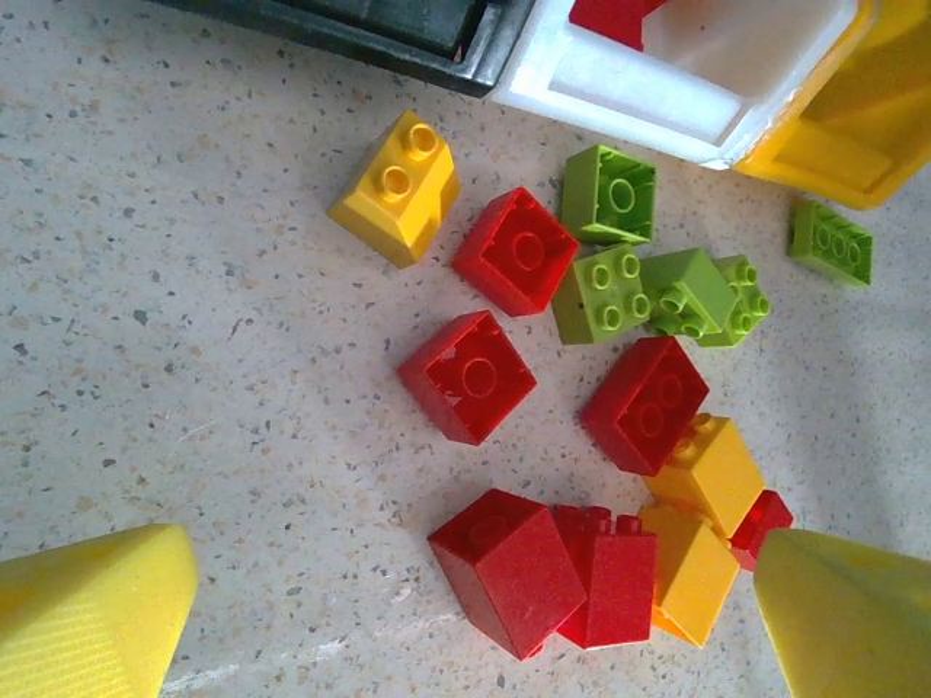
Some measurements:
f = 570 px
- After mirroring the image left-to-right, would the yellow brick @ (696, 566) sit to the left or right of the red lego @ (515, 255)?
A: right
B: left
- B
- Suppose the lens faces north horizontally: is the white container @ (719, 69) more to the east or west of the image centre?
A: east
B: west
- A
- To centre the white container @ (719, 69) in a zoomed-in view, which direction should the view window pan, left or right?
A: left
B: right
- B
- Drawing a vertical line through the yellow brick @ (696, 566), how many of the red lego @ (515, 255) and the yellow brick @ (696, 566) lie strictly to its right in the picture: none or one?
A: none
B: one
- A
